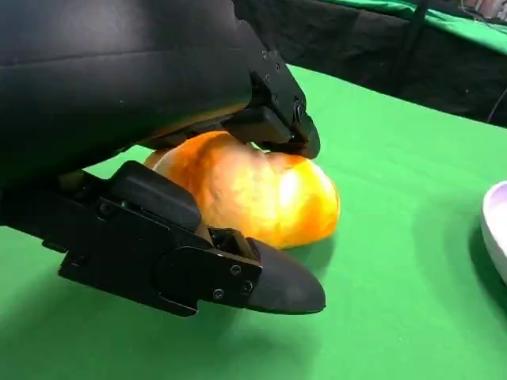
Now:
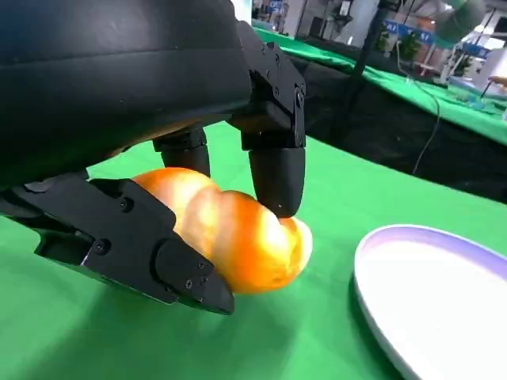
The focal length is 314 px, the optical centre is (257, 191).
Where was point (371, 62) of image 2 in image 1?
[431, 4]
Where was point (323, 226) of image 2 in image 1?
[417, 182]
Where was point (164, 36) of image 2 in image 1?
on the gripper
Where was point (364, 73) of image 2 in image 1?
[426, 17]
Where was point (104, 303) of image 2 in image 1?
hidden
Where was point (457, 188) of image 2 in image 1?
out of view
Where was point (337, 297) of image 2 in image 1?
[459, 263]
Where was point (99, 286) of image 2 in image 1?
hidden
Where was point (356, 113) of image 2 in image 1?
[416, 65]
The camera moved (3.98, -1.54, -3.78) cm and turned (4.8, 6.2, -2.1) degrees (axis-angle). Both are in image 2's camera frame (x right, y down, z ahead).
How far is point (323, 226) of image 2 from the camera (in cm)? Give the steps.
In image 1: (417, 182)
Lens distortion: small
Without the rotation = (417, 182) rotated by (-4.8, -6.2, 2.1) degrees = (376, 213)
Disparity in x = 376 - 323 = 53 px
Pixels from centre = 376 - 257 = 119 px
Depth = (focal length * move right - pixels from centre * move ahead) / disparity = (314 * 3.98 - 119 * (-3.78)) / 53 = (1249.72 - (-449.82)) / 53 = 1699.54 / 53 = 32.1 cm
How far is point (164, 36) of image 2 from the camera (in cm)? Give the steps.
In image 1: it moves with the camera, so can't triangulate
Estimated depth: about 6.5 cm
